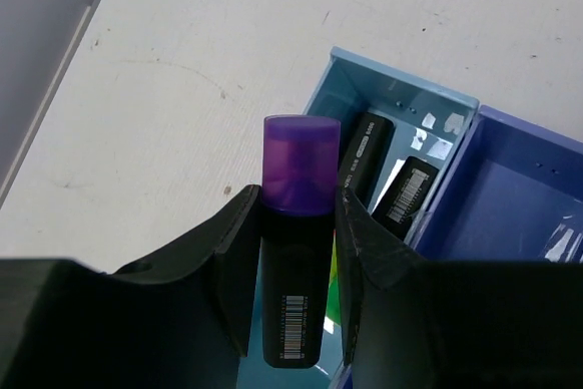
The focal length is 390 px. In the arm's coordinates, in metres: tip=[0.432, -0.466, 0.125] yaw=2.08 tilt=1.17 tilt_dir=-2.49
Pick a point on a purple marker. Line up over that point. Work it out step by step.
Purple marker: pixel (302, 143)
Going straight down, the gripper lands at: (298, 196)
Error right in the image ≈ 0.008 m
Error up in the image ≈ 0.015 m
Image right, in the arm's axes = (cos(yaw), sin(yaw)) = (cos(2.08), sin(2.08)) = (-0.487, 0.873)
Image up, in the arm's axes = (-sin(yaw), cos(yaw)) = (-0.873, -0.487)
Move = error right × image right + error up × image up = 0.008 × (-0.487, 0.873) + 0.015 × (-0.873, -0.487) = (-0.017, 0.000) m
Goal = tip + move = (0.432, -0.466) + (-0.017, 0.000) = (0.415, -0.466) m
Length of the move = √((-0.017)² + 0.000²) = 0.017 m
Lined up already (within 0.02 m)? 0.017 < 0.02, so yes
